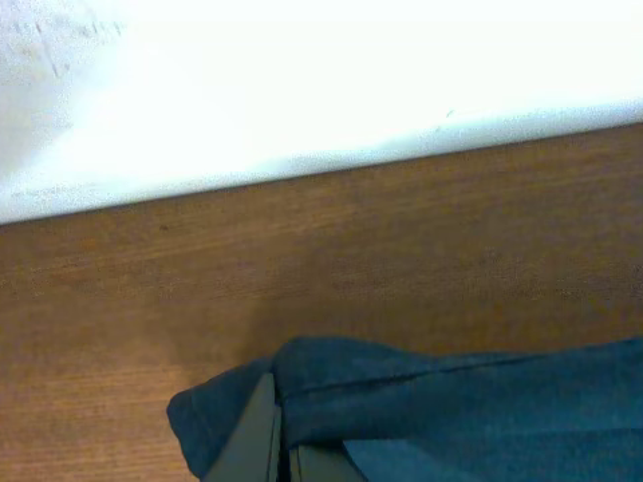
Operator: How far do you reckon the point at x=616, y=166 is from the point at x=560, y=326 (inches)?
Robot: 3.3 inches
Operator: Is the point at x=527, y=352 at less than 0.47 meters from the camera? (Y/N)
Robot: Y
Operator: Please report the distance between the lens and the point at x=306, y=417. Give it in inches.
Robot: 2.8 inches
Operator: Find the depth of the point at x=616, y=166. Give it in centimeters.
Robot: 21.6 centimeters
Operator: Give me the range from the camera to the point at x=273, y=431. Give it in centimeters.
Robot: 6.8 centimeters
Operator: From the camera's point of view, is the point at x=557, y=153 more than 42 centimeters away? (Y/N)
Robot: N
